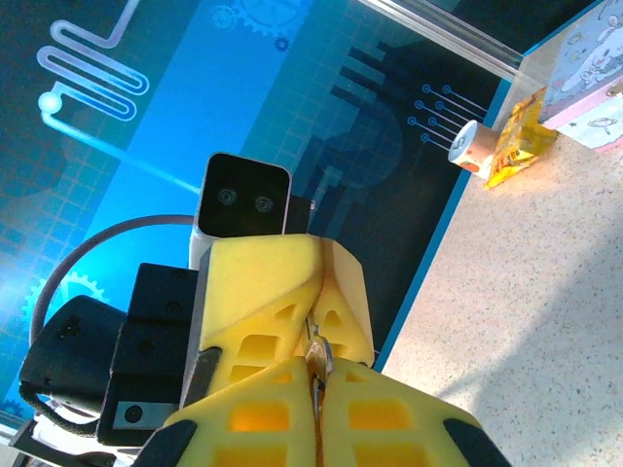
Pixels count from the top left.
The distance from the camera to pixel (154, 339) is 5.8 in.
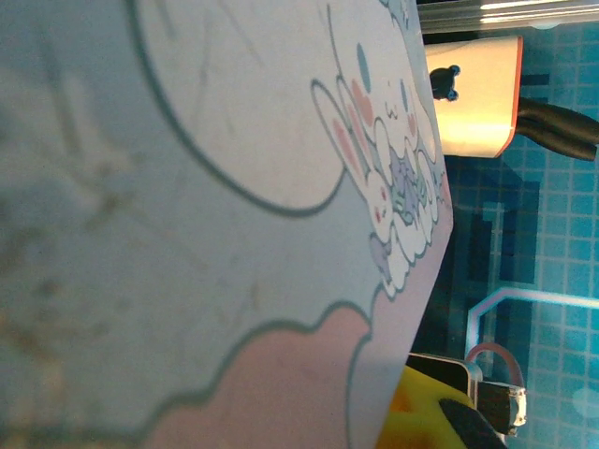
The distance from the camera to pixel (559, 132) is 18.3 in.
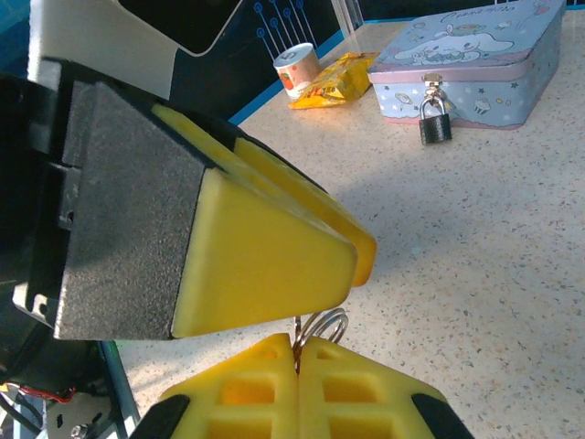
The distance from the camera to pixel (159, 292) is 2.8 in.
